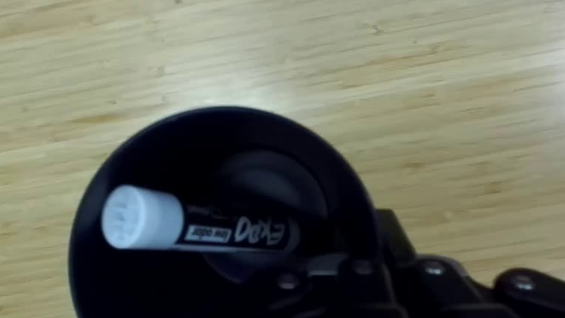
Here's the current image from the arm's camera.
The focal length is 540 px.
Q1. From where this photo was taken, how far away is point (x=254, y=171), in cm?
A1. Looks like 24.1 cm.

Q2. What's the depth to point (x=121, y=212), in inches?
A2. About 6.1 in.

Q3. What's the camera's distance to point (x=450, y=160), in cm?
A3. It's about 40.0 cm away.

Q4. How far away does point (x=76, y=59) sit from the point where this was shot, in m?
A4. 0.412 m, roughly.

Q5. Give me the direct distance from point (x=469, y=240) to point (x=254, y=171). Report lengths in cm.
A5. About 22.7 cm.

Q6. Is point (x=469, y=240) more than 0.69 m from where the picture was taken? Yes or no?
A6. no

